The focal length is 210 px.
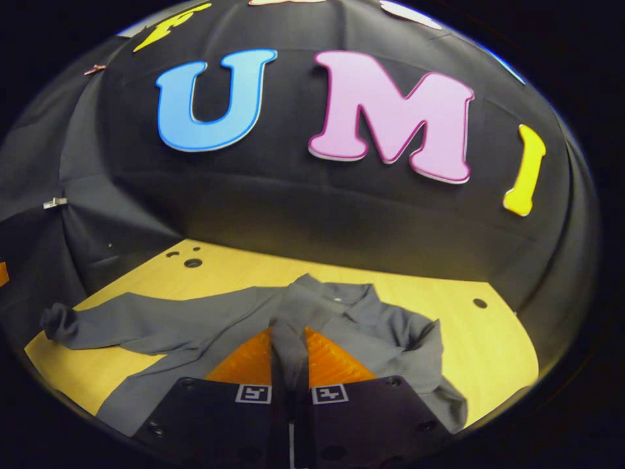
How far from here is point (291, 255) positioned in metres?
0.577

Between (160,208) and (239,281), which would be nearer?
(239,281)

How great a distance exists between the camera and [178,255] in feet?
1.717

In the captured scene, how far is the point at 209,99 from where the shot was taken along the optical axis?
1.037 ft

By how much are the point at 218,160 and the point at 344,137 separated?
281mm

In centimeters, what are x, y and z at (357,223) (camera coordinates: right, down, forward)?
(10.7, -2.9, 48.5)

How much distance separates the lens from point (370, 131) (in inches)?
13.93

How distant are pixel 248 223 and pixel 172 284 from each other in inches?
10.31

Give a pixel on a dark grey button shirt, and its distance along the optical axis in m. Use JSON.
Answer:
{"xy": [365, 326], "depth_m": 0.351}

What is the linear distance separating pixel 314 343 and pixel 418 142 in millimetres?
432

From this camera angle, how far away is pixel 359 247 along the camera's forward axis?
0.527 m

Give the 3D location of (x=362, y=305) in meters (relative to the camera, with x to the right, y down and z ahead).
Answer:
(0.107, 0.162, 0.398)

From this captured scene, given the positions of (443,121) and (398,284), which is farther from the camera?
(398,284)

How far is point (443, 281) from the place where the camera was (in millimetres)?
537

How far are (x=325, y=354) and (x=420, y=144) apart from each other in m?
0.436

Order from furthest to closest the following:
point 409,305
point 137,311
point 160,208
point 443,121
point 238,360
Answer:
point 160,208 → point 409,305 → point 443,121 → point 137,311 → point 238,360

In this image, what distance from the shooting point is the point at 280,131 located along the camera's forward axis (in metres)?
0.373

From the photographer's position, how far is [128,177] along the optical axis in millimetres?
430

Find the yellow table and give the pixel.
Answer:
(489,345)
